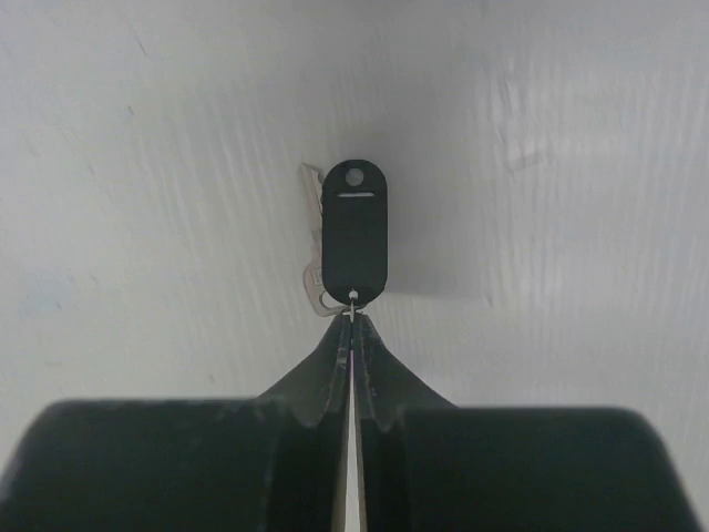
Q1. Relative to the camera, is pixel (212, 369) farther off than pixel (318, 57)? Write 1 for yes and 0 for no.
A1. 1

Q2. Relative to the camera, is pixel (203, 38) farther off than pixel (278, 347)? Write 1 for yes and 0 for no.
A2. 0

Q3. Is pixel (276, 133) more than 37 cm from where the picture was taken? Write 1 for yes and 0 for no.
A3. 0

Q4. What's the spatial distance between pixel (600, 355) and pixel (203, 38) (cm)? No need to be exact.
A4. 18 cm.

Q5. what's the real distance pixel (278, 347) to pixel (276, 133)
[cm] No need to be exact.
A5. 9 cm.

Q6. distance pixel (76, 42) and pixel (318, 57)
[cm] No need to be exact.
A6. 9 cm.

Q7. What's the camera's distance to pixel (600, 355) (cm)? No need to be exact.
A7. 16 cm.

